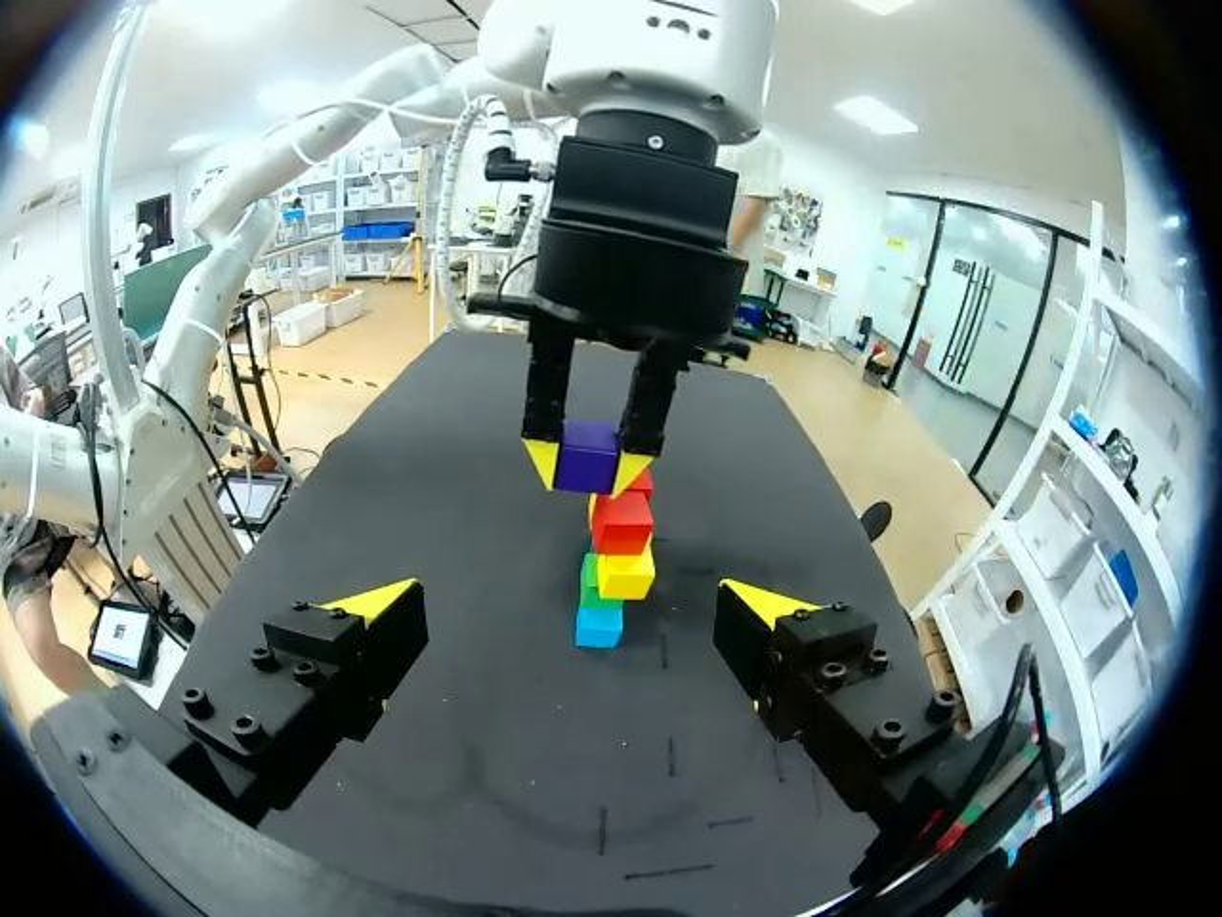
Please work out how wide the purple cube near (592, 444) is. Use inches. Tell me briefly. About 1.2 in across.
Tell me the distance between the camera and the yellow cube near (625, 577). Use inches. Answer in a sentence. It's about 9.5 in away.
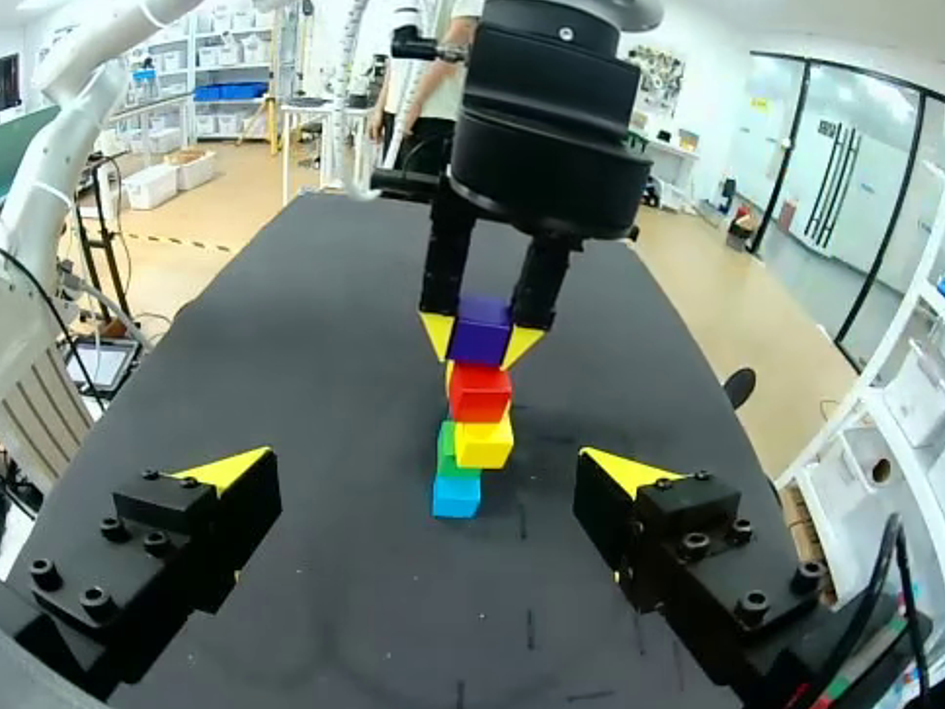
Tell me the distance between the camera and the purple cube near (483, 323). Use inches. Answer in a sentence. It's about 9.0 in away.
